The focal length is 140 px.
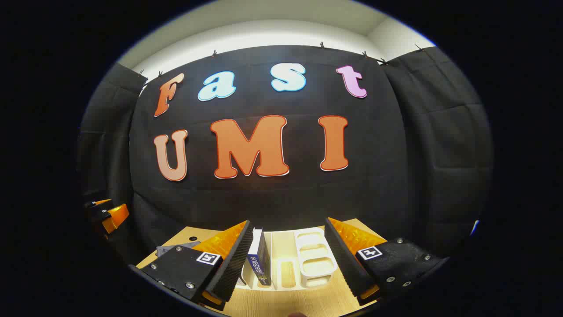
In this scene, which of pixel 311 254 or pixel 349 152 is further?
pixel 349 152

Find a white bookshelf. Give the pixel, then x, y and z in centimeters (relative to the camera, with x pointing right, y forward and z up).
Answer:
(310,258), at (8.1, 31.6, -32.0)

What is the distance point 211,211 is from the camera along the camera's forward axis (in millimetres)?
687

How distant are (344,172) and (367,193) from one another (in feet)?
0.791

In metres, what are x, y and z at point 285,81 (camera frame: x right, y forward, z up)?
(0.016, 0.699, 0.532)

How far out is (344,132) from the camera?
0.716 meters

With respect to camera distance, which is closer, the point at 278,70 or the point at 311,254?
the point at 311,254

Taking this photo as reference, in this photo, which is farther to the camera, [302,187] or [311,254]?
[302,187]

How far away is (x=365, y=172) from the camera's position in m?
0.742

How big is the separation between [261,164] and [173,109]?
72.3cm

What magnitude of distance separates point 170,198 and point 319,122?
3.388 ft

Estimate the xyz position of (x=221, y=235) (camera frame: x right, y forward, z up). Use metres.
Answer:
(-0.057, 0.105, -0.078)

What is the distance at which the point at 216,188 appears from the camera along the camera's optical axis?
0.669m

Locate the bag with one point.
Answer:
[165, 249]

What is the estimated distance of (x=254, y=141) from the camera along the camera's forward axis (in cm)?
67.0

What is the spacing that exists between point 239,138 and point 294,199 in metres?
0.446

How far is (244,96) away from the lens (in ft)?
2.176

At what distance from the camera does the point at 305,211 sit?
731 millimetres

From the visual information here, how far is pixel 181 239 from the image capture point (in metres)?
0.557
